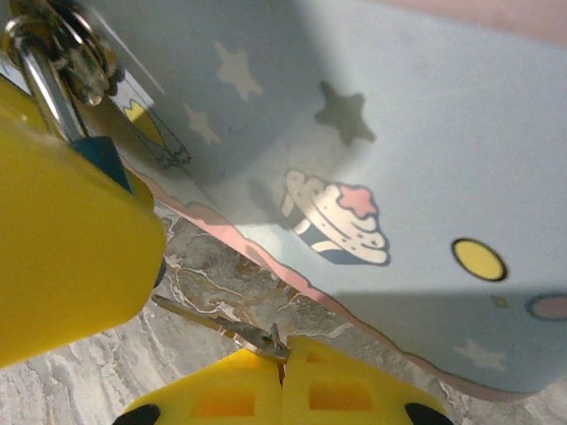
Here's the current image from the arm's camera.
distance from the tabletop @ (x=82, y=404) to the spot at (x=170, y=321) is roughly 4.8 cm
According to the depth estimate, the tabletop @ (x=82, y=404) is 15.0 cm from the camera.
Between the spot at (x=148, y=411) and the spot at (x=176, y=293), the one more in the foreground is the spot at (x=148, y=411).
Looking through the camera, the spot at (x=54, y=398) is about 15.5 cm away.
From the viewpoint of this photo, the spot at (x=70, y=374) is 15.6 cm away.
